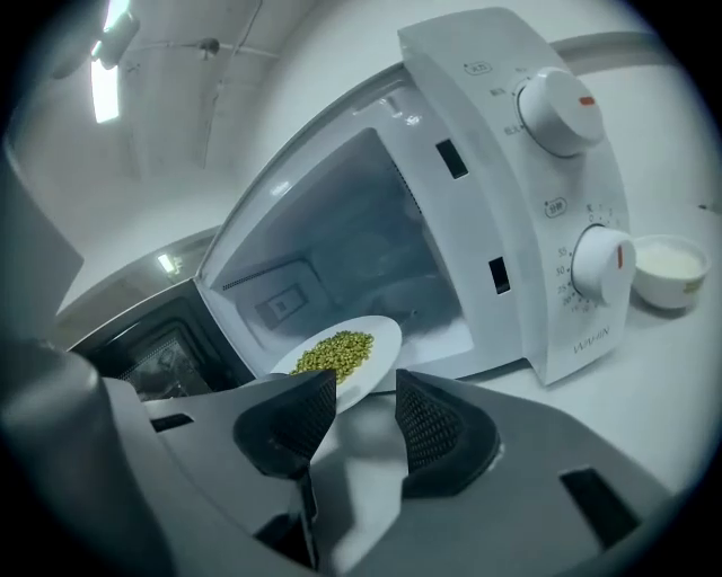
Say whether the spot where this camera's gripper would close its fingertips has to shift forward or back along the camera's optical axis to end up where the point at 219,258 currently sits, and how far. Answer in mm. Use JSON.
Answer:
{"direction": "forward", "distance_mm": 64}

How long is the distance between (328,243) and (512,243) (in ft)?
1.23

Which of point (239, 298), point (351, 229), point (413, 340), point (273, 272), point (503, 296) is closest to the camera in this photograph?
point (503, 296)

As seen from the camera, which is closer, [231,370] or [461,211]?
[461,211]

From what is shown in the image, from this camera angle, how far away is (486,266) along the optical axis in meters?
0.09

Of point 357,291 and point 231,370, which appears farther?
point 357,291

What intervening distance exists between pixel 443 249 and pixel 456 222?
0.73 inches

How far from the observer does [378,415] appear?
0.15m

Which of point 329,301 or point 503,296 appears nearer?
point 503,296

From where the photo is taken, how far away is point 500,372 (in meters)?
0.12

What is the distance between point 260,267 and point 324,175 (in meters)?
0.24

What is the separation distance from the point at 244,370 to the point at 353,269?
1.004ft

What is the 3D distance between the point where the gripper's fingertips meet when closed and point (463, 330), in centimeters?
10.5

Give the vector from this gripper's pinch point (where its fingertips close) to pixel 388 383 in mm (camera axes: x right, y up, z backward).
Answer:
(35, -47, -52)

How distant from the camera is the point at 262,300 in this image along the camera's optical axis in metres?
0.30

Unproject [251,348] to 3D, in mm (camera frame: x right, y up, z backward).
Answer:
(-170, -97, -228)

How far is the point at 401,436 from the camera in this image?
0.12 m

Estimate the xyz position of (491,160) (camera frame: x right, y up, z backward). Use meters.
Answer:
(0.074, 0.072, -0.069)

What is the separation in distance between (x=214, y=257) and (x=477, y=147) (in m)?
0.27

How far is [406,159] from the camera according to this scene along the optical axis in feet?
0.29

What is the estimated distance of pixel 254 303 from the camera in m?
0.28

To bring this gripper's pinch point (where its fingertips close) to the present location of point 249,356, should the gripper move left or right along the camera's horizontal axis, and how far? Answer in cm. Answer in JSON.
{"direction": "left", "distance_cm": 16.4}

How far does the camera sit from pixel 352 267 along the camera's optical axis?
41.2 centimetres

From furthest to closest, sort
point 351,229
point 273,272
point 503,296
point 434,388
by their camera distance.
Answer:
point 351,229, point 273,272, point 503,296, point 434,388

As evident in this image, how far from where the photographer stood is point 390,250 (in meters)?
0.36

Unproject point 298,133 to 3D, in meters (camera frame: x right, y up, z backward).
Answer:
(-0.045, 0.111, -0.094)

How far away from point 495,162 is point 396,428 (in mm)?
218
